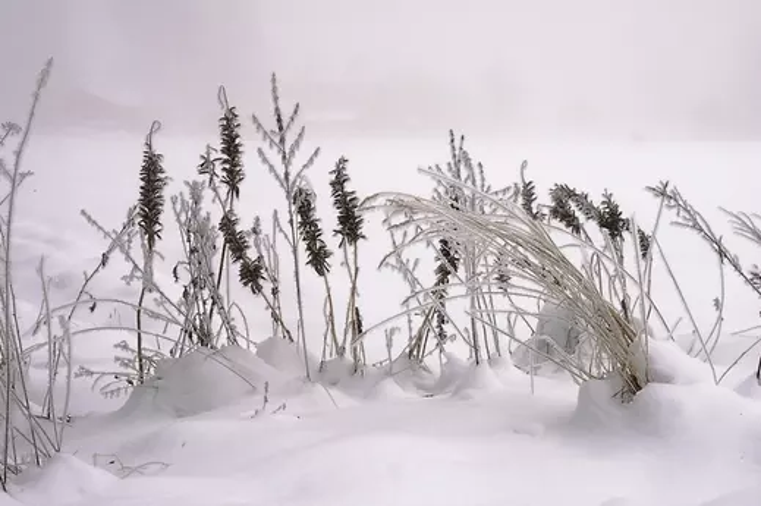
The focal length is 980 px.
Seen from the camera, the thin stalk @ (140, 338) lies at a depth of 2.58 m.
